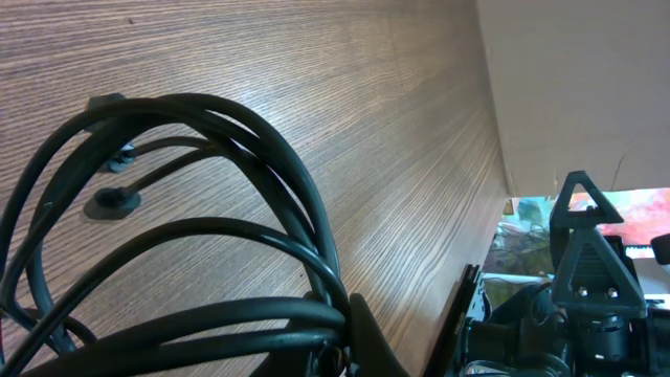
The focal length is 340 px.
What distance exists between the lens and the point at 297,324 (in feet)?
0.237

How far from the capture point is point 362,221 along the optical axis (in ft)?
1.186

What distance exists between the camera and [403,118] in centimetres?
44.7

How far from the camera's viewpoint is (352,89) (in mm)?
359

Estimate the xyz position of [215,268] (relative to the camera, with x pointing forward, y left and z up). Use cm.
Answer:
(22.4, 8.0, -5.2)

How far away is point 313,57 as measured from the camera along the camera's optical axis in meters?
0.314

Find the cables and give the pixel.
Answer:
(209,209)

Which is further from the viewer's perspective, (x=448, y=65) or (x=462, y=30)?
(x=462, y=30)

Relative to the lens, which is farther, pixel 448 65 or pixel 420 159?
pixel 448 65

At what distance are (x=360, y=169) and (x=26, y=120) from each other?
0.268 meters

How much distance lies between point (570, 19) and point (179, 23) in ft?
2.578

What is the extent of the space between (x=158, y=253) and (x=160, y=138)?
0.223 feet

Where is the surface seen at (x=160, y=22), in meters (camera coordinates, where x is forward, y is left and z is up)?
(0.205, 0.107, 0.102)

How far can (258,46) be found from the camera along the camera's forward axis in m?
0.263

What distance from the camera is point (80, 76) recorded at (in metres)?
0.171

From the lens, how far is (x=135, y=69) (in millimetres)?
192

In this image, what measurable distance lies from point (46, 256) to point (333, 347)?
0.160 meters

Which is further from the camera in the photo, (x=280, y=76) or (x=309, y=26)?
(x=309, y=26)
